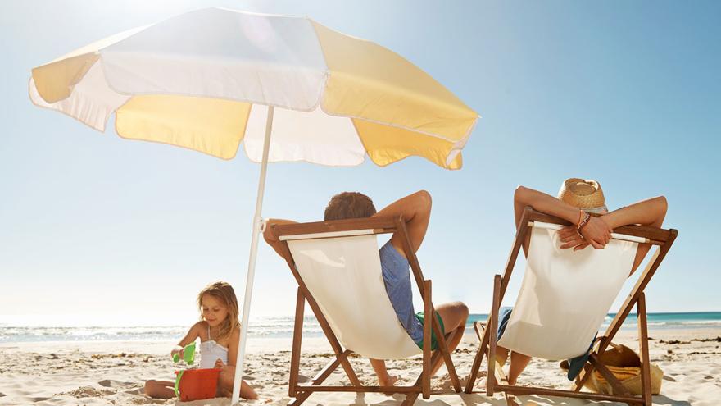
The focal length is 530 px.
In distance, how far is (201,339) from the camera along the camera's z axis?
3891 millimetres

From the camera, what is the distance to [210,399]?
3.35 meters

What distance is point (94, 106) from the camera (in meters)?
3.34

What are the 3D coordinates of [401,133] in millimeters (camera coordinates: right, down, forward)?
(308, -519, 3932)

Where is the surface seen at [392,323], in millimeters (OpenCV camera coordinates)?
(171, 652, 2857)

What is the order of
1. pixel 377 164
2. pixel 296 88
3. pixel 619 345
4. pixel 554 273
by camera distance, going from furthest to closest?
pixel 377 164 → pixel 619 345 → pixel 554 273 → pixel 296 88

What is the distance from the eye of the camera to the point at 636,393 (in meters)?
3.36

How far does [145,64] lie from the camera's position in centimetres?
225

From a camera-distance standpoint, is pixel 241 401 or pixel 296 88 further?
pixel 241 401

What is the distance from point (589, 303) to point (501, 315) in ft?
1.94

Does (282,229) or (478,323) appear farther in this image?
(478,323)

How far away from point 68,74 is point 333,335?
1.96m

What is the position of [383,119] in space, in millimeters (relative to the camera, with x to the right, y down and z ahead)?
(103, -382, 2416)

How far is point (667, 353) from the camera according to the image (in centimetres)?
793

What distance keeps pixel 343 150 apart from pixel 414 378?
7.23 ft

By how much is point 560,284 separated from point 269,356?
6407mm

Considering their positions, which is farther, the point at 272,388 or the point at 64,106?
the point at 272,388

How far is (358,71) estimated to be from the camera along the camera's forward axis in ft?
7.94

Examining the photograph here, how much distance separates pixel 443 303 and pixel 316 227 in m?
1.09

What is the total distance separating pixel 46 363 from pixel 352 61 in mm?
6796

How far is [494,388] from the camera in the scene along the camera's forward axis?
2648mm

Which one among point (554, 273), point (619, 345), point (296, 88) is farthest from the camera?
point (619, 345)

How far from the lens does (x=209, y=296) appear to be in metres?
3.86
